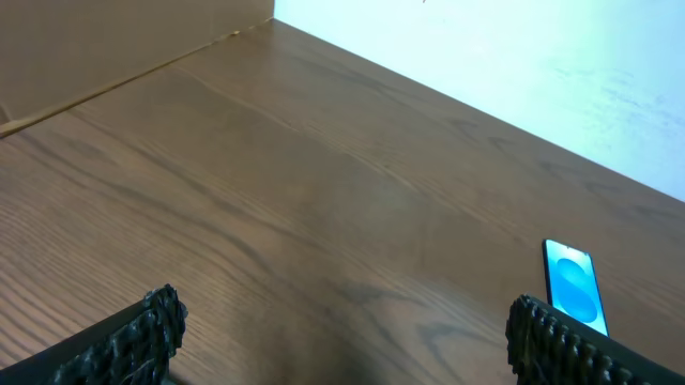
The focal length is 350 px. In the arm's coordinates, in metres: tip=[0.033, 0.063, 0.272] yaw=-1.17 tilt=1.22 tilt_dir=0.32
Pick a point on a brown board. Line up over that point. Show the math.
Brown board: at (272, 180)
Spot straight below the gripper: below the image
Error right in the image ≈ -0.045 m
Error up in the image ≈ 0.318 m
Image right, in the arm's axes = (cos(yaw), sin(yaw)) = (cos(-1.17), sin(-1.17)) = (0.390, -0.921)
Image up, in the arm's axes = (-sin(yaw), cos(yaw)) = (0.921, 0.390)
Move = error right * image right + error up * image up = -0.045 * (0.390, -0.921) + 0.318 * (0.921, 0.390) = (0.275, 0.165) m
Goal = tip + move = (0.033, 0.063) + (0.275, 0.165) = (0.308, 0.228) m
Length of the move = sqrt(0.275^2 + 0.165^2) = 0.321 m
Lined up to begin with (within 0.02 m)? 0.321 >= 0.02, so no
